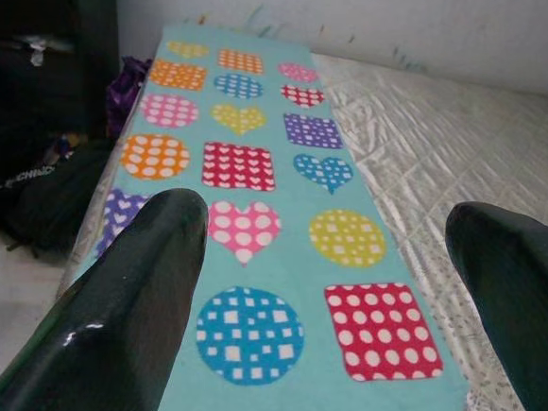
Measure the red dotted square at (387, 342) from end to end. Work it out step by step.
Physical span ≈ 14.0 cm
Endpoints: (371, 284), (397, 378)
Span in pixels = √((397 - 371)² + (378 - 284)²) = 98 px
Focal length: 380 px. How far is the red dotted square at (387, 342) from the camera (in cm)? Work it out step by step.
Distance from the camera = focal length × physical span / span in pixels = 380 × 14.0 / 98 = 54.3 cm
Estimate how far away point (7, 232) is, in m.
0.935
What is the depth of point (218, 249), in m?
0.568
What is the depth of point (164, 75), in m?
0.936
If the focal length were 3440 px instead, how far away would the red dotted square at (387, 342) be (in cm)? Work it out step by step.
Distance from the camera = focal length × physical span / span in pixels = 3440 × 14.0 / 98 = 491.4 cm
